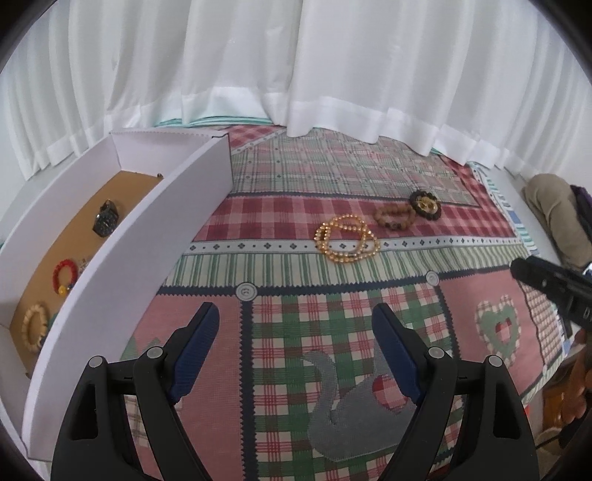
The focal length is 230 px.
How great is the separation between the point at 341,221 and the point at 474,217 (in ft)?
1.052

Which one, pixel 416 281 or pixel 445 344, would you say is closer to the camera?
pixel 445 344

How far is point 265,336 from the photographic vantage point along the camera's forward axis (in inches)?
8.57

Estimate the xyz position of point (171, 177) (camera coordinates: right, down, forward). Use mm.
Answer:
(-132, -72, 212)

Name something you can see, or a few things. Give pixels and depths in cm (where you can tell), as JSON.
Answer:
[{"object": "brown bead bracelet", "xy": [394, 217]}, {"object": "patchwork cloth", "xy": [333, 333], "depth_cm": 22.5}, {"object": "looped gold bead necklace", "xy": [347, 241]}, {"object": "red bracelet", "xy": [66, 274]}, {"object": "white box", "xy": [122, 259], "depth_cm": 16.7}, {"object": "cream bead bracelet", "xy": [35, 328]}]

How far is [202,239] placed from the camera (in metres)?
0.287

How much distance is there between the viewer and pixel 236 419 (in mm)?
159

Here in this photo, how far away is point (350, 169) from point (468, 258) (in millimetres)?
274

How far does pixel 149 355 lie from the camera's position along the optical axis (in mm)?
65

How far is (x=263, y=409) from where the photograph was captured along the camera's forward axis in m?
0.170

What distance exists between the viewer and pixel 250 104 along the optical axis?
50.8cm

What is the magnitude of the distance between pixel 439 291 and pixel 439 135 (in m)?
0.491

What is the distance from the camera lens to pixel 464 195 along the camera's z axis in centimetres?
41.9

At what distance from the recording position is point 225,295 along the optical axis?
0.241 m

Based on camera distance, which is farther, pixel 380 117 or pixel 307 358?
pixel 380 117

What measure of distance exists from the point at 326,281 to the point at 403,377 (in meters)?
0.195

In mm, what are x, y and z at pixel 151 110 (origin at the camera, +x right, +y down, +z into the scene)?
(-392, -371, 455)

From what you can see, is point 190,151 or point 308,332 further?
point 190,151
